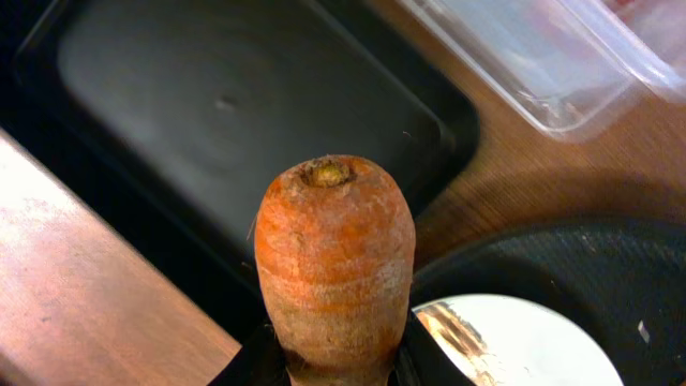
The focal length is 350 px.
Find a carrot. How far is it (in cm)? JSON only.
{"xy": [334, 225], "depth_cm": 6.4}
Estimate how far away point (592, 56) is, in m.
0.21
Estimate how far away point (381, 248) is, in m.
0.07
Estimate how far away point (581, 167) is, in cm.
22.1
